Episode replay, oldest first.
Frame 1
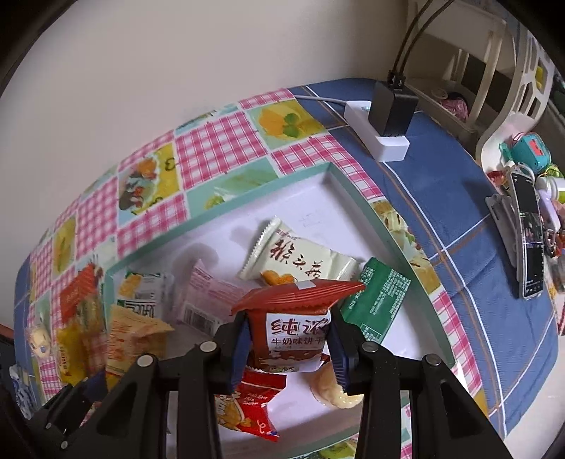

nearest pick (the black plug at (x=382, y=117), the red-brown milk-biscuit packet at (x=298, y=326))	red-brown milk-biscuit packet
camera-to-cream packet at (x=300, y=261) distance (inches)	7.1
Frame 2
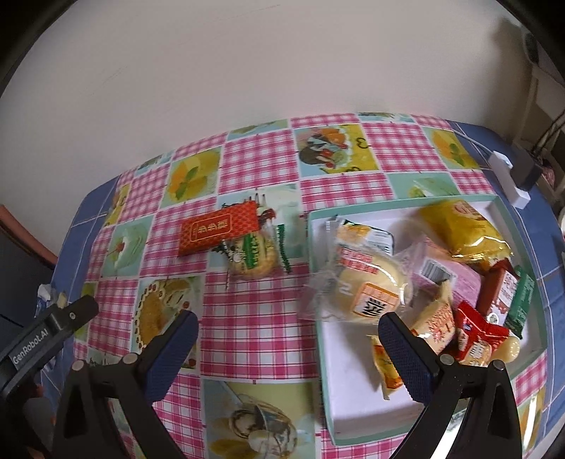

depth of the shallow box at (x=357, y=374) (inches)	6.6
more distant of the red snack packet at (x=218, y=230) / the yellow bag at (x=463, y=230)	red snack packet
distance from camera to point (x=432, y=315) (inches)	5.6
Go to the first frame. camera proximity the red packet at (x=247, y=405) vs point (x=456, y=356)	red packet at (x=247, y=405)
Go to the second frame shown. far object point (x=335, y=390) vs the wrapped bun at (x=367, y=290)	point (x=335, y=390)
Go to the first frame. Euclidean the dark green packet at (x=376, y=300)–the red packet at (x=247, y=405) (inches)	4.7
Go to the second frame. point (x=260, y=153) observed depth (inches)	13.0
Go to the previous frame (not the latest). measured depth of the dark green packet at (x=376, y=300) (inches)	6.0
